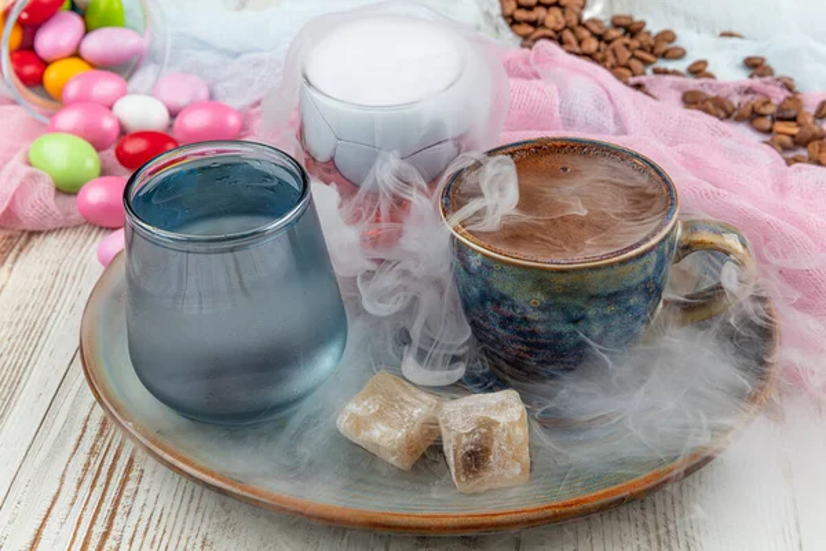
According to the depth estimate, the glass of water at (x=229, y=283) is 37 centimetres from the camera.
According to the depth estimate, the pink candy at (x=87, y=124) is 59 centimetres from the camera.
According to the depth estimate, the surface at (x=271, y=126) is 50 centimetres from the camera.
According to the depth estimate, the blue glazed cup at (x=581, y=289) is 38 centimetres from the camera.
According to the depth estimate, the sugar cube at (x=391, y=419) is 38 centimetres from the camera.
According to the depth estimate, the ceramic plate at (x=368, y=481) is 37 centimetres from the camera.
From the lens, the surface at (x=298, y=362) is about 38 centimetres away.
